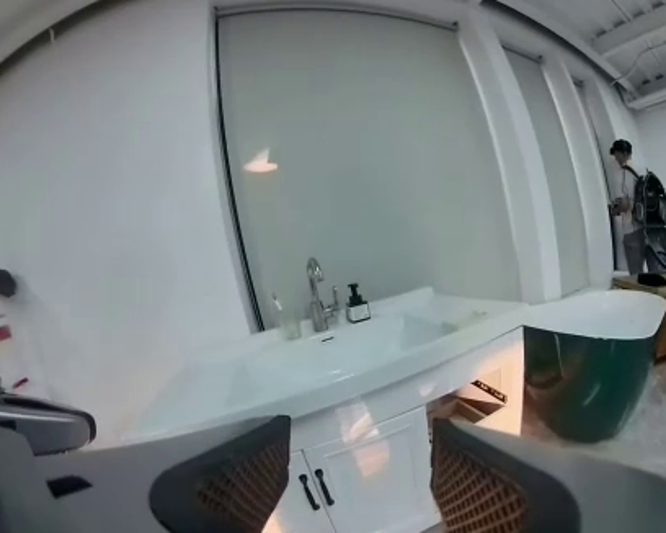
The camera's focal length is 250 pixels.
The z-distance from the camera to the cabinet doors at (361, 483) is 44.8 centimeters.
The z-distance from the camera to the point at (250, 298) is 103.8 centimeters.
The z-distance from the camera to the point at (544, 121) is 150.4 centimeters.
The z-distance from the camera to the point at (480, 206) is 130.8 centimeters.
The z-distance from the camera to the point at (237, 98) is 108.7 centimeters.
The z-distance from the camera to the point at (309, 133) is 113.9 centimeters.
